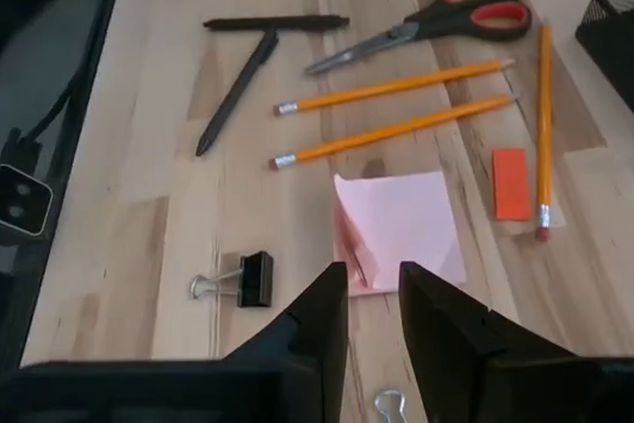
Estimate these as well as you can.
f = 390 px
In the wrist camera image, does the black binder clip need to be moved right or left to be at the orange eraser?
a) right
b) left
a) right
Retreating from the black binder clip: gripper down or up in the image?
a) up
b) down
a) up
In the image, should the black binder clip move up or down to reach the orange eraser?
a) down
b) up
b) up
